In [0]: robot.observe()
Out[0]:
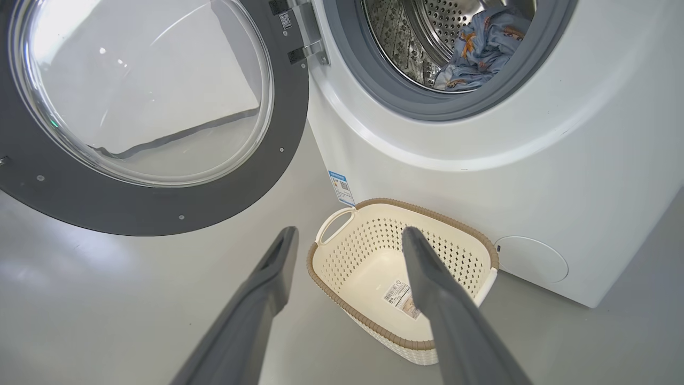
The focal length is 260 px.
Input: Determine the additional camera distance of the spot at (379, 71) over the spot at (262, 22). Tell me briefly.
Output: 2.3 in more distance.
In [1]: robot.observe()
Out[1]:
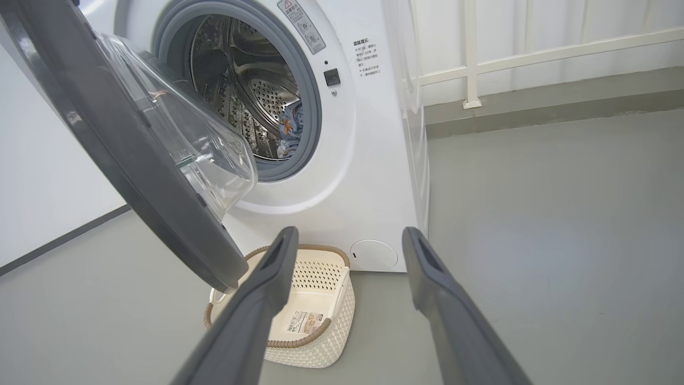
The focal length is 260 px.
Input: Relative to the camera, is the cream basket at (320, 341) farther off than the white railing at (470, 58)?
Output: No.
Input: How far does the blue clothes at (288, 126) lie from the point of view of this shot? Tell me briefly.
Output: I'd say 23.7 in.
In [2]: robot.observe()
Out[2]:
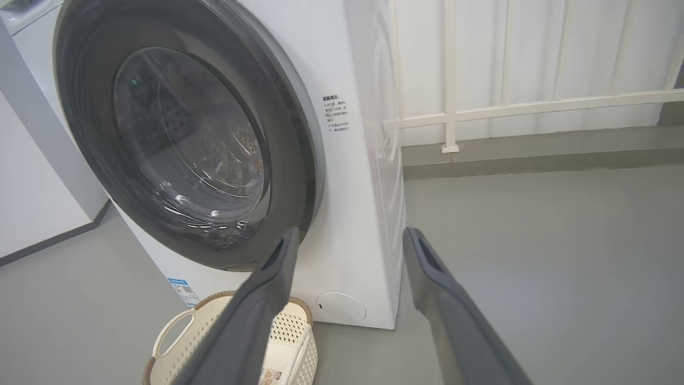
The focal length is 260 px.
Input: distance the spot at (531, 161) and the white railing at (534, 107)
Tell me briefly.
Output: They're about 8.0 in apart.
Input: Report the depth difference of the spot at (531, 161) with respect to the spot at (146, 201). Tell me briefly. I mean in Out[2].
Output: About 19.2 in further away.
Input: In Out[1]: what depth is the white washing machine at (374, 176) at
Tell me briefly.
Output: It's roughly 17.5 in from the lens.
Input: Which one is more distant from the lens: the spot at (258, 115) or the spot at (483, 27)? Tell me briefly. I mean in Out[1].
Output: The spot at (483, 27), it's more distant.
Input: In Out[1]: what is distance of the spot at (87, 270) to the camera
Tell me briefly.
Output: That's 40.9 in.
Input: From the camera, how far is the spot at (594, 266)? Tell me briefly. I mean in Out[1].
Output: About 18.9 in.
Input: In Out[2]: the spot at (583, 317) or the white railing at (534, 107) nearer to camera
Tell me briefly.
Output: That's the spot at (583, 317).
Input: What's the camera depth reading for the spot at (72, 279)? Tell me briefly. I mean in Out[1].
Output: Roughly 40.0 in from the viewpoint.
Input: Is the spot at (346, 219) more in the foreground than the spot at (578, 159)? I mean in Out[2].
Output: Yes.
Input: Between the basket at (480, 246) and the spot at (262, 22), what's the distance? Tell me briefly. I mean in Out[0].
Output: They're about 18.3 in apart.
